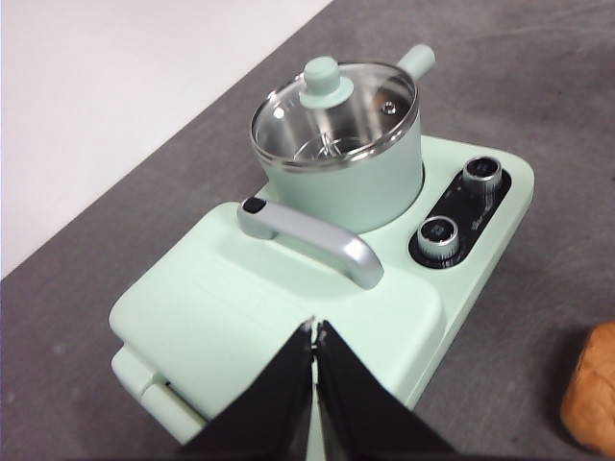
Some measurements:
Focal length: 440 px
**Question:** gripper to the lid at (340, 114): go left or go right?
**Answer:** right

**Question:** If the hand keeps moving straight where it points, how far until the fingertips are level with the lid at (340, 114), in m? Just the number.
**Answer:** 0.299

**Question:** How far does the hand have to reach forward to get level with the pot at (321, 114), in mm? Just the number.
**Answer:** 298

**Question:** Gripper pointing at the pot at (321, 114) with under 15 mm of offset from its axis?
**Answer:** No.

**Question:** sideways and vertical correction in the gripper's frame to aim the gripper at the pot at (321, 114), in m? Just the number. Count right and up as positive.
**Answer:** (0.005, 0.032)

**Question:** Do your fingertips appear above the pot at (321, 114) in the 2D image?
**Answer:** No.

